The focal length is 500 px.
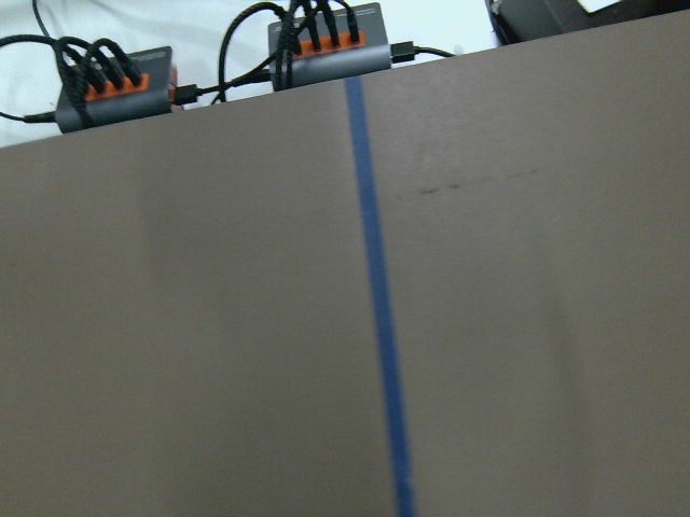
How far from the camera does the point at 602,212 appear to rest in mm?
272

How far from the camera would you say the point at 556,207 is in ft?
0.902

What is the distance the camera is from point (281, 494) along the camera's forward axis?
0.858 feet

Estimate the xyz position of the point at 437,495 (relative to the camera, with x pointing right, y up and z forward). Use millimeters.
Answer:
(46, -122, 254)

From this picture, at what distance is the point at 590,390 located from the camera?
0.839 ft

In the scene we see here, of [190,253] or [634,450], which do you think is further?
[190,253]

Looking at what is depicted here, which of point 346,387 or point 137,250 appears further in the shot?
point 137,250

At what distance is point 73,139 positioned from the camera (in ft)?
1.025

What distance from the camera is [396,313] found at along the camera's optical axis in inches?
10.74

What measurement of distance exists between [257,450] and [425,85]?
22.8 cm

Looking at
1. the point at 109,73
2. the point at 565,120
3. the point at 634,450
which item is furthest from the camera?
the point at 109,73

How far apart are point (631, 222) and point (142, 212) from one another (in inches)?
10.93

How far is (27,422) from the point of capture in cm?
28.1

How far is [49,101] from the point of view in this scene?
1.417ft

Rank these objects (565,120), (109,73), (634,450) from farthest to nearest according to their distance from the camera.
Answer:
(109,73), (565,120), (634,450)

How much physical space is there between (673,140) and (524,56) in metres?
0.095

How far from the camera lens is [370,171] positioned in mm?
289

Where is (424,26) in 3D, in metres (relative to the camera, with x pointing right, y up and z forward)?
(0.065, 0.192, 0.415)

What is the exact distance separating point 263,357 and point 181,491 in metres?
0.083

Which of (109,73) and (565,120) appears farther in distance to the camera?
(109,73)

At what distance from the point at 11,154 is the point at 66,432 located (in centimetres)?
17.6

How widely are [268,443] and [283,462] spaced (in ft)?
0.041

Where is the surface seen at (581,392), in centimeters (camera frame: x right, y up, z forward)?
(12.1, -7.0, 25.6)
